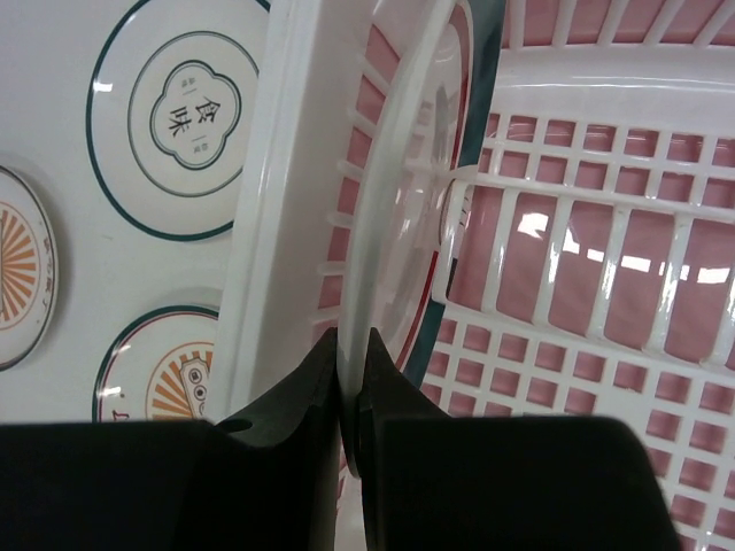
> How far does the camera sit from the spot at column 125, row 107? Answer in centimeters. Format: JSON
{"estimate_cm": 33.9}
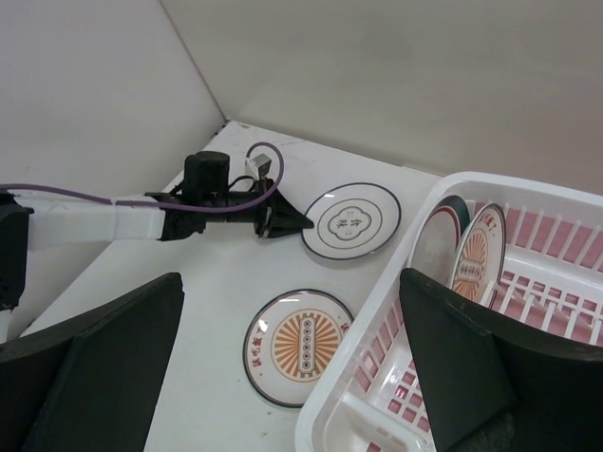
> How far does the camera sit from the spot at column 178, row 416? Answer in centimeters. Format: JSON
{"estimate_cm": 55.8}
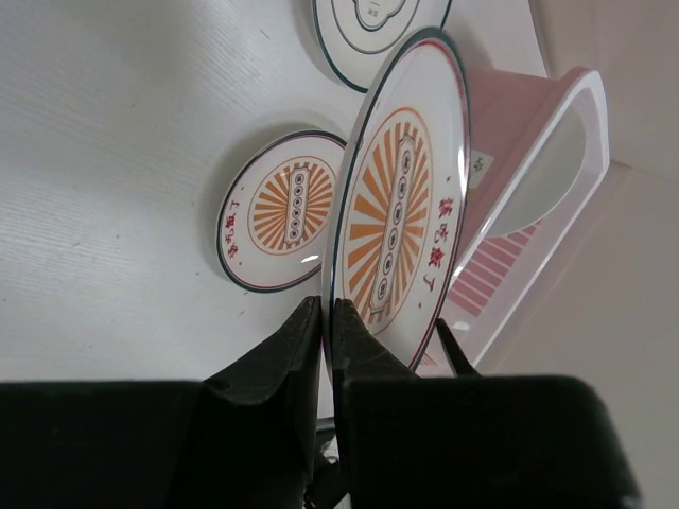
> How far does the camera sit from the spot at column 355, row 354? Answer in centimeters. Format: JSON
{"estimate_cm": 9.1}
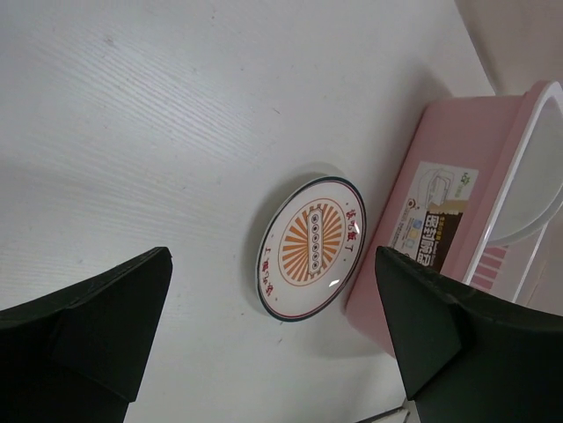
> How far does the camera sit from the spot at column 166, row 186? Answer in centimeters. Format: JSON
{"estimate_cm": 27.5}
